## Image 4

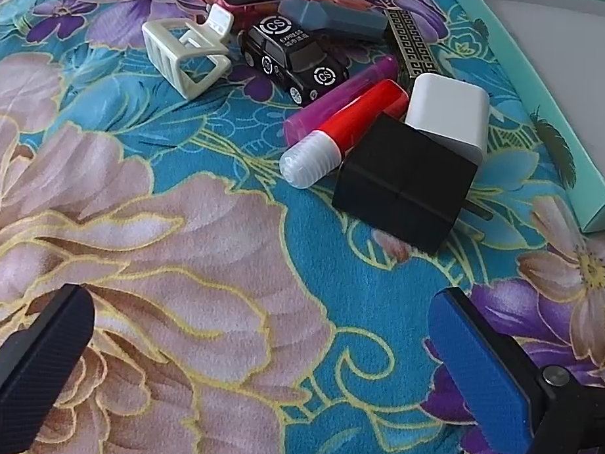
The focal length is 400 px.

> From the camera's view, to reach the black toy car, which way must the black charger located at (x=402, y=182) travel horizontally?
left
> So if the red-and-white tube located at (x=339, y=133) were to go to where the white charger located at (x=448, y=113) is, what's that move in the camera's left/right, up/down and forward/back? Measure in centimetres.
right by 5.4 centimetres, up by 1.0 centimetres and back by 0.4 centimetres
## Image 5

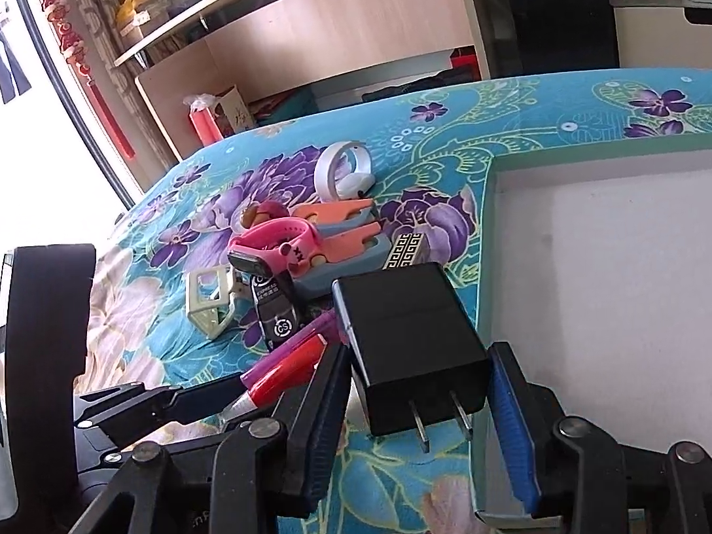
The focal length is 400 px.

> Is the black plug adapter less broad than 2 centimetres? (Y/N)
N
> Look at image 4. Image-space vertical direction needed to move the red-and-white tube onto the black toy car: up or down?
up
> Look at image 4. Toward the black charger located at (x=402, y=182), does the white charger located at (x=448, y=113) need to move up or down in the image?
down
